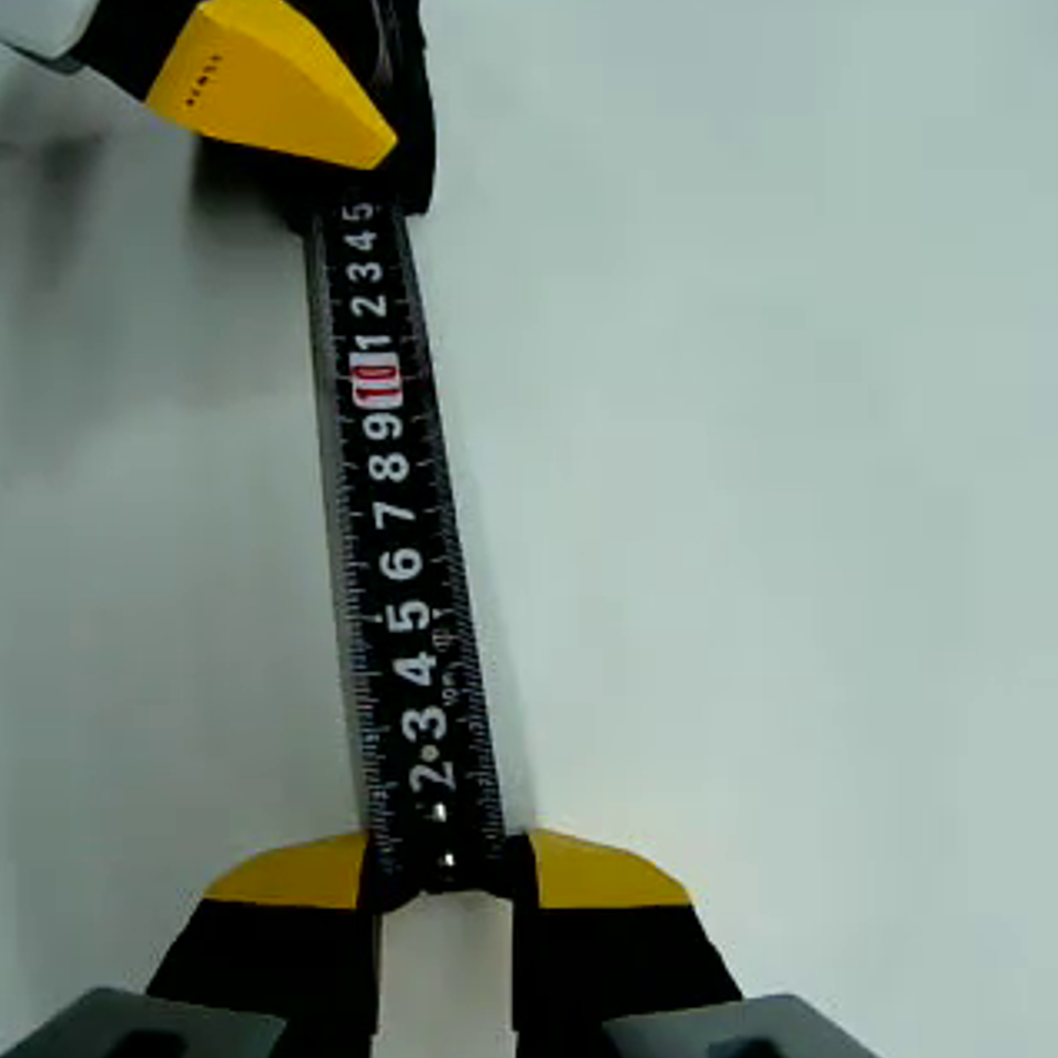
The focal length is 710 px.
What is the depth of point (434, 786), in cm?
10.7
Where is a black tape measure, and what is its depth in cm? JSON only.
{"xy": [410, 637], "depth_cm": 11.8}
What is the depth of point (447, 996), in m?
0.11
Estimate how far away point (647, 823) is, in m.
0.12
